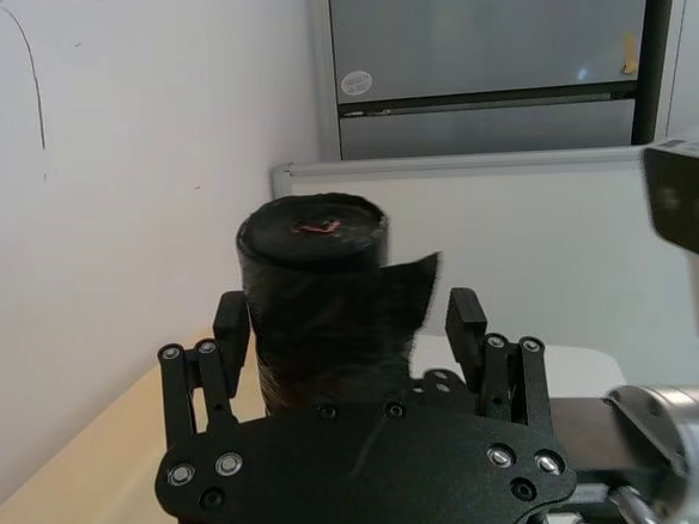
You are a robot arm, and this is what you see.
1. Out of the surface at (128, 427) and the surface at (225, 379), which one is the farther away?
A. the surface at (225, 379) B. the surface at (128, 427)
B
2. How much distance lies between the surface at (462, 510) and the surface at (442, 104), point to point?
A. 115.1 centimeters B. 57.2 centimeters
A
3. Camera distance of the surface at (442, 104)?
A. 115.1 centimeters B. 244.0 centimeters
A
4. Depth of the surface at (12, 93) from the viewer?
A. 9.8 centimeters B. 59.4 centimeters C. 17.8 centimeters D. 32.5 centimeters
D
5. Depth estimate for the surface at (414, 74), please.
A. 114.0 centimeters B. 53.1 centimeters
A
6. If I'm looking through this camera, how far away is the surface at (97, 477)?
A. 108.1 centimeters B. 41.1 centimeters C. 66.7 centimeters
B
